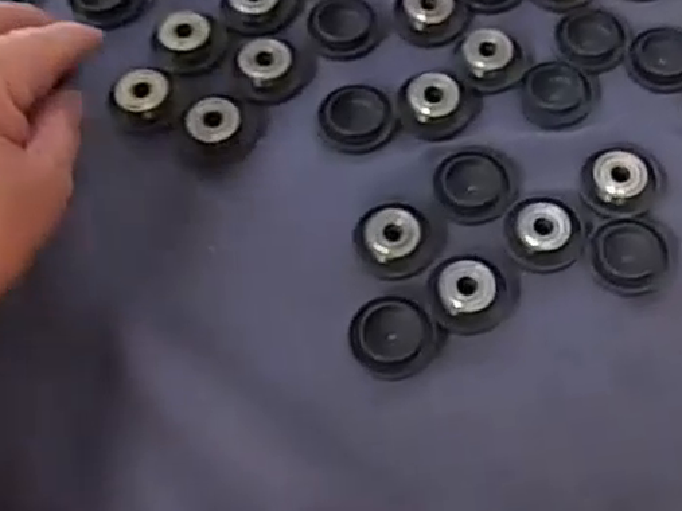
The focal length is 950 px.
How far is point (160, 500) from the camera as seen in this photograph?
1.152ft

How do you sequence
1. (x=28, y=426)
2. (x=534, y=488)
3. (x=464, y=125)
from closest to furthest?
(x=534, y=488) → (x=28, y=426) → (x=464, y=125)

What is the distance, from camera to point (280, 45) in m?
0.421

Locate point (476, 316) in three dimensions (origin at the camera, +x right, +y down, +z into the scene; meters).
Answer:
(0.053, 0.024, 0.367)

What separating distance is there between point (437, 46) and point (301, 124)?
7.3 centimetres

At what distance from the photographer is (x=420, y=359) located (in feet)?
1.186

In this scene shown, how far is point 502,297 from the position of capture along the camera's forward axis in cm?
36.9

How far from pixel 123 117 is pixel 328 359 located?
142mm

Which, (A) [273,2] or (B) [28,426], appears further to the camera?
(A) [273,2]

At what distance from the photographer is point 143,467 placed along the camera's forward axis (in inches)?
14.03

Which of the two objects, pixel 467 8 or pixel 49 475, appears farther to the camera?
pixel 467 8

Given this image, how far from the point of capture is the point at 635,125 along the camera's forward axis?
0.396 metres

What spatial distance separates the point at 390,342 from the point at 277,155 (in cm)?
9.9

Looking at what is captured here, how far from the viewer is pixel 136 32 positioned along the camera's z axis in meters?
0.439

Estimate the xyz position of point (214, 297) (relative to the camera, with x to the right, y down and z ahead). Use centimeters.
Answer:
(-4.8, 1.7, 38.1)

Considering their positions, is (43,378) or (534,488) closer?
(534,488)

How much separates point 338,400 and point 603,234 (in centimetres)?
12.5

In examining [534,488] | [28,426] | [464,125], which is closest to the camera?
[534,488]

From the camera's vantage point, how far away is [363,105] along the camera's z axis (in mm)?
409

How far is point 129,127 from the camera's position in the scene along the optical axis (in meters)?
0.418

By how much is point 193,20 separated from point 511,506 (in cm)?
25.0

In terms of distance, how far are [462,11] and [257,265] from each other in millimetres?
150

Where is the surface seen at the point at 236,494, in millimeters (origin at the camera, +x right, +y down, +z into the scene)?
(-36, 85, 347)
